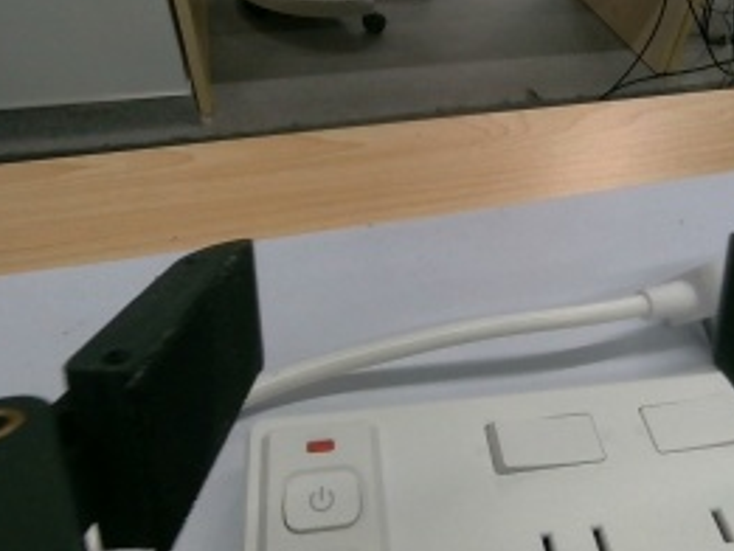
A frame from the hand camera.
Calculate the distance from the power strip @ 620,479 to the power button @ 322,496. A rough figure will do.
3 inches

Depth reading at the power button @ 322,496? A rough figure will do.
6 inches

